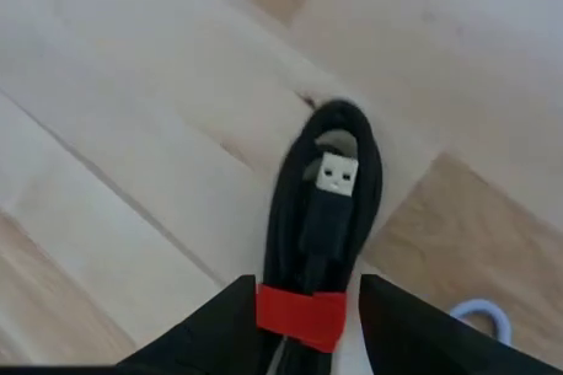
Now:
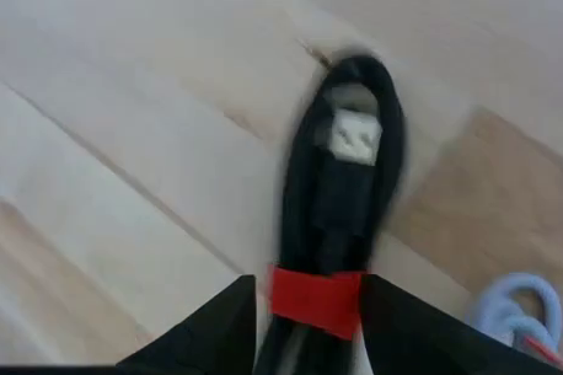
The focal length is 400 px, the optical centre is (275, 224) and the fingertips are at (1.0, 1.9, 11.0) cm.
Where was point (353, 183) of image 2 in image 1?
[335, 214]
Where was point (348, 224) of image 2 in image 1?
[329, 249]
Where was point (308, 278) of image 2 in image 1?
[291, 296]
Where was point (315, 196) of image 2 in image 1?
[299, 222]
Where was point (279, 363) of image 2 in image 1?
[265, 374]
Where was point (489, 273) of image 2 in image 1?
[449, 297]
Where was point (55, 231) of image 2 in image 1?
[53, 245]
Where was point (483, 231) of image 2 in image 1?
[445, 260]
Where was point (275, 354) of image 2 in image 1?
[262, 367]
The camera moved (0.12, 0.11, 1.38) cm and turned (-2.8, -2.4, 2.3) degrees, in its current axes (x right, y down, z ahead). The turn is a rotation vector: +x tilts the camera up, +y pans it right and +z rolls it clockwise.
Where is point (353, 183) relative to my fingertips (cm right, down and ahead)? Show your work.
Match in image 1: (335, 214)
Lens distortion: small
With the camera's turn undone = (335, 214) rotated by (2.8, 2.4, -2.3) degrees = (352, 191)
Parallax in y = 191 - 183 = 8 px, too small to triangulate
Depth ≈ 11.1 cm
Right of the camera = (x - centre x) * depth / focal length = (353 - 275) * 11.1 / 400 = 2.2 cm
Down from the camera = (y - centre y) * depth / focal length = (183 - 224) * 11.1 / 400 = -1.1 cm
From the fingertips = (right, down, depth) - fingertips = (2.2, -1.1, 11.1) - (1.0, 1.9, 11.0) = (1.2, -3.0, 0.1) cm
Is that point where the fingertips would close? no
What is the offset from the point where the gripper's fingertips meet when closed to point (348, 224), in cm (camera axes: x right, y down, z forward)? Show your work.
Match in image 1: (329, 249)
Lens distortion: small
With the camera's turn undone = (329, 249) rotated by (2.8, 2.4, -2.3) degrees = (347, 227)
Parallax in y = 227 - 224 = 3 px, too small to triangulate
Depth ≈ 11.1 cm
Right of the camera = (x - centre x) * depth / focal length = (348 - 275) * 11.1 / 400 = 2.0 cm
Down from the camera = (y - centre y) * depth / focal length = (224 - 224) * 11.1 / 400 = 0.0 cm
From the fingertips = (right, down, depth) - fingertips = (2.0, 0.0, 11.1) - (1.0, 1.9, 11.0) = (1.0, -1.9, 0.1) cm
Is that point where the fingertips would close? maybe
